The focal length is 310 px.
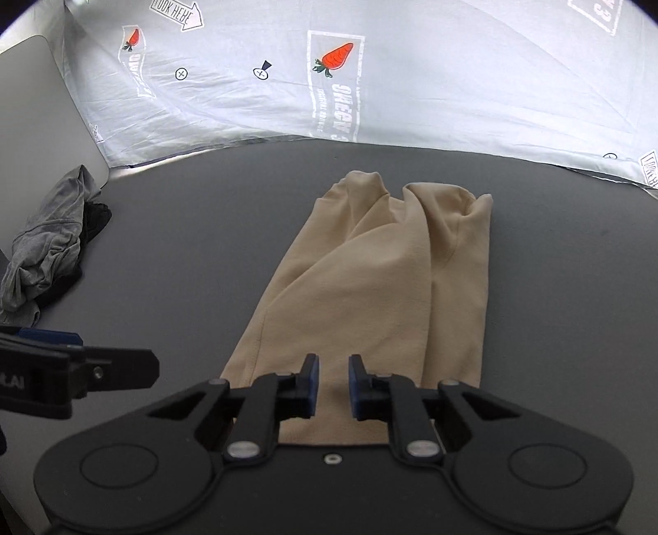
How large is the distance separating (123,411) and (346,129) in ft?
1.586

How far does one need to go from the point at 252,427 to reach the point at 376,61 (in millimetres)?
446

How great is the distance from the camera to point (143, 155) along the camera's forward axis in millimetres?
539

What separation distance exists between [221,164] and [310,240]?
249 mm

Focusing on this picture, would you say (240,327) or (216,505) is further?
(240,327)

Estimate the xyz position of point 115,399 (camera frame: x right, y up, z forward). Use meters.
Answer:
(-0.196, -0.100, 0.207)

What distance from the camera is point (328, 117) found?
0.442m

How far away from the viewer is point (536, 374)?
0.559 feet

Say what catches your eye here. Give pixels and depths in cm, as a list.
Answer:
- white printed sheet (369, 75): 36.2 cm

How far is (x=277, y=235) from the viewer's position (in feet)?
0.952

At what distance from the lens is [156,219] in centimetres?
35.7

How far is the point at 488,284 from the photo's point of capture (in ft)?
0.720

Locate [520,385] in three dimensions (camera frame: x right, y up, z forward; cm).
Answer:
(12.2, -6.6, 16.9)

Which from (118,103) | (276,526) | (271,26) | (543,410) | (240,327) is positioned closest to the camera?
(276,526)

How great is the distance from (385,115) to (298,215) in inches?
10.03

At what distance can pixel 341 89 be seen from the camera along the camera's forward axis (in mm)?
393

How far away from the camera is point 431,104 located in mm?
395

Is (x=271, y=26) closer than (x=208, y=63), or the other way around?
(x=271, y=26)
